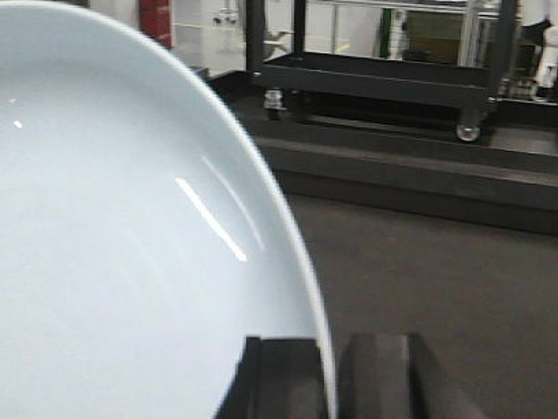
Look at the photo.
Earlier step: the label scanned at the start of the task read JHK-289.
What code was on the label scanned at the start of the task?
The label code was JHK-289.
Pixel column 179, row 66 is how far from the camera? No need to be exact. Write numbers in words.
sixteen centimetres
If you stretched a string from the plate at column 70, row 303 straight to the raised ledge at column 506, row 184, how long would it be? No need to be exact. Write numbers in words.
ninety centimetres
Relative to the camera, is the plate at column 70, row 303 nearer than the raised ledge at column 506, row 184?
yes
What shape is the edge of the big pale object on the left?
Its edge is a smooth, rounded curve.
Which is nearest the camera out of pixel column 335, row 66 and pixel column 296, row 329?
pixel column 296, row 329
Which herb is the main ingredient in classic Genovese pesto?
Basil
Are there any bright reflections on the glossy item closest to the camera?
Yes, there are bright streaks of reflected light on it.
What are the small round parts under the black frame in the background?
They are caster wheels.
